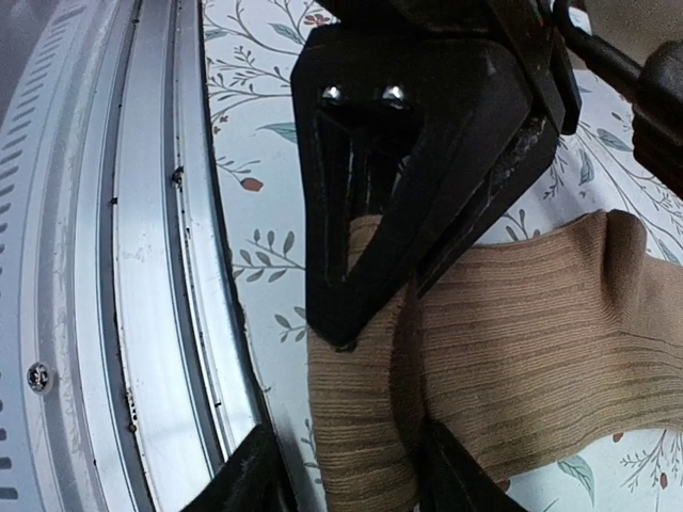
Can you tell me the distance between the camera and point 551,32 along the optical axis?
66 millimetres

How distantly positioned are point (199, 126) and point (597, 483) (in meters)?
0.22

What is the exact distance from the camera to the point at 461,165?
66mm

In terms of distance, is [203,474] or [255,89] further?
[255,89]

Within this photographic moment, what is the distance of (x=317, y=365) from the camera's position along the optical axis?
3.59 inches

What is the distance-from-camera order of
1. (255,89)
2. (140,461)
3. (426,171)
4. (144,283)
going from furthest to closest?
(255,89) > (144,283) > (140,461) > (426,171)

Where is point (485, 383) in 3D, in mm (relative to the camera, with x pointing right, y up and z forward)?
(46, -42, 106)

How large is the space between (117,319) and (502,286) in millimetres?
134

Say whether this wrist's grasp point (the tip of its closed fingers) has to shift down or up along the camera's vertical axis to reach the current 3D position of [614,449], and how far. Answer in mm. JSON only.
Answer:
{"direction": "down", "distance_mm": 23}

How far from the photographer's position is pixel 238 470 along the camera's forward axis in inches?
2.67

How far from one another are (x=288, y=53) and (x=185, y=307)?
5.25 inches

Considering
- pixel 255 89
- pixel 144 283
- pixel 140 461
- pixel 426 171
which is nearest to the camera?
pixel 426 171

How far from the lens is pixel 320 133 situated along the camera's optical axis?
9.2 centimetres

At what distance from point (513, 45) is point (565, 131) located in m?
0.07

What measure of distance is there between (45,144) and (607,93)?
1.102 ft

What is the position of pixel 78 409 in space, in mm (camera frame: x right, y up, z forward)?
(-88, -52, 92)

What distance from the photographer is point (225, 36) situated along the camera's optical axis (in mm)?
170

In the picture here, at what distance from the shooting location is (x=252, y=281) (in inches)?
4.59

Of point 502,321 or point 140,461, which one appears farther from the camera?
point 502,321

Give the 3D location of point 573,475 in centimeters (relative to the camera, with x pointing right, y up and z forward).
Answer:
(8.3, -7.9, 9.6)

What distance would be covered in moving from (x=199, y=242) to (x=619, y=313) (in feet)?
0.53

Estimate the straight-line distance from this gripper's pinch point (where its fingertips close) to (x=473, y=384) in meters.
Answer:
0.04

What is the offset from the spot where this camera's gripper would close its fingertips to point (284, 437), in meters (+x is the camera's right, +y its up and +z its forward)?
(-0.019, -0.002, 0.005)

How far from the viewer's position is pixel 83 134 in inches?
5.33

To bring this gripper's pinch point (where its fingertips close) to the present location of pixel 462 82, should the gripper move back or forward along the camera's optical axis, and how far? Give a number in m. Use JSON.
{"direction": "back", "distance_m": 0.034}

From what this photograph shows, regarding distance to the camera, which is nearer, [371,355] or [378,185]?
[371,355]

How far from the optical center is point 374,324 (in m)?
0.09
